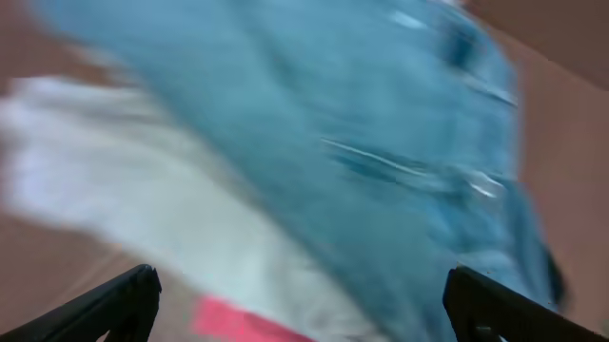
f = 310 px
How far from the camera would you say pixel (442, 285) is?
28.4 cm.
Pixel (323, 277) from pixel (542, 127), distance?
29.4 cm.
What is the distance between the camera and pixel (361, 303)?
27.6 cm.
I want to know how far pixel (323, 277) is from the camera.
28.2 cm.
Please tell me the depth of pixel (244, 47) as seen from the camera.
34.7 cm.
